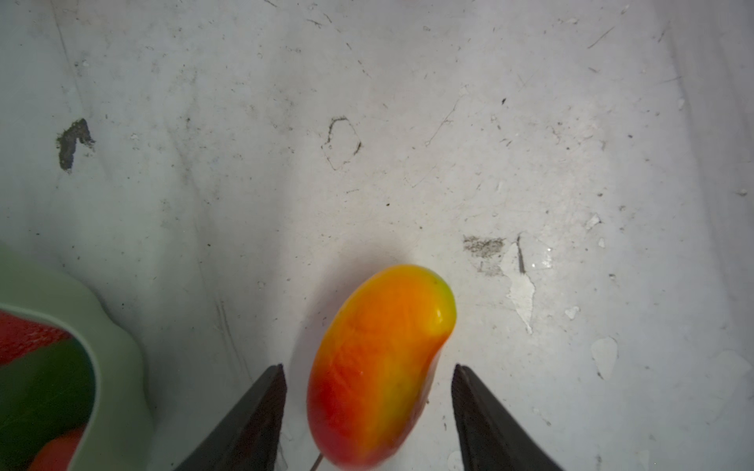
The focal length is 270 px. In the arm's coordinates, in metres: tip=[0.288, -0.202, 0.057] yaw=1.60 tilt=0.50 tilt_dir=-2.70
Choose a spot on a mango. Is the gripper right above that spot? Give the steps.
Mango: at (391, 327)
Where the gripper would land: (368, 384)
Gap right in the picture ≈ 0.008 m
Gap up in the picture ≈ 0.019 m
Picture right, in the arm's axes = (cos(yaw), sin(yaw)) = (cos(1.60), sin(1.60)) = (-0.029, 1.000)
Picture up, in the arm's axes = (-sin(yaw), cos(yaw)) = (-1.000, -0.029)
Move = gap right × picture right + gap up × picture up = 0.008 × (-0.029, 1.000) + 0.019 × (-1.000, -0.029) = (-0.019, 0.007) m
Goal = tip + move = (0.288, -0.202) + (-0.019, 0.007) = (0.269, -0.195) m
Length of the move = √((-0.019)² + 0.007²) = 0.02025 m
Lined up (within 0.02 m)? 0.02025 ≥ 0.02, so no
